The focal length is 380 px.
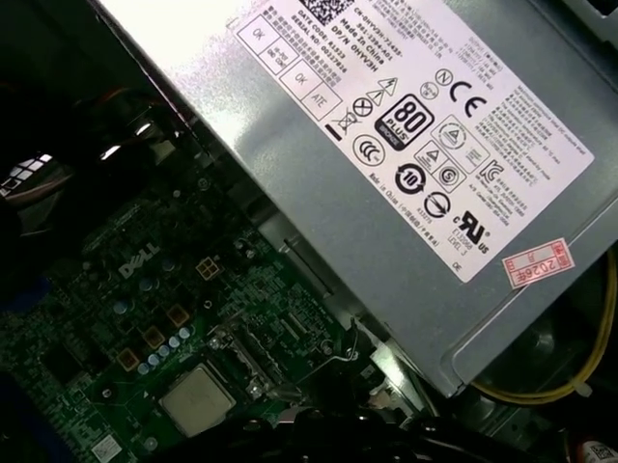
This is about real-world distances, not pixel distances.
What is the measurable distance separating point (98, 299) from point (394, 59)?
0.21 m

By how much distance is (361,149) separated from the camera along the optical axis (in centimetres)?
8.5

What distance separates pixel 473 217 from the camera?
0.08 m

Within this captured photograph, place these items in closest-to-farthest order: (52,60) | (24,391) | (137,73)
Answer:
(52,60), (137,73), (24,391)

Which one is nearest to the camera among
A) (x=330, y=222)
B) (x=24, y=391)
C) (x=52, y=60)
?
(x=330, y=222)

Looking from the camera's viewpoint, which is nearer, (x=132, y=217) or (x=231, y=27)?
(x=231, y=27)

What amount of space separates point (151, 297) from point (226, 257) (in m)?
0.05

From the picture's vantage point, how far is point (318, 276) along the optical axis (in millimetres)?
228

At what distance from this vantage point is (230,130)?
0.09m

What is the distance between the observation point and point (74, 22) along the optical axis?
124 mm

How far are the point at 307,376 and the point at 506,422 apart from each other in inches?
4.77

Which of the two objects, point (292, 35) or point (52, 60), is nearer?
point (292, 35)

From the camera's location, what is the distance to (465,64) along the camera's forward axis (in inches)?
3.44

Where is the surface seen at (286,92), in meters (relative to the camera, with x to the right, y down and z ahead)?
(-0.005, -0.033, 0.086)

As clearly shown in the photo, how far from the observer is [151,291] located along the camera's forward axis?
22.1cm

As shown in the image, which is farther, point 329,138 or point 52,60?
point 52,60

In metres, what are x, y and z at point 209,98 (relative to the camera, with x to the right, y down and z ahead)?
(-0.022, -0.031, 0.086)

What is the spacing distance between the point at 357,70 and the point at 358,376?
0.590ft

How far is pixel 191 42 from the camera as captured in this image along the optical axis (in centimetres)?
8.7

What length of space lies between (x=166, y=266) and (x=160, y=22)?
6.10 inches

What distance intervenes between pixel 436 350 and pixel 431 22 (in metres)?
0.07

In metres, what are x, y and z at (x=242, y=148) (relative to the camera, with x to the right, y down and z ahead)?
(-0.014, -0.020, 0.085)

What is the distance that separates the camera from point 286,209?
0.08 meters
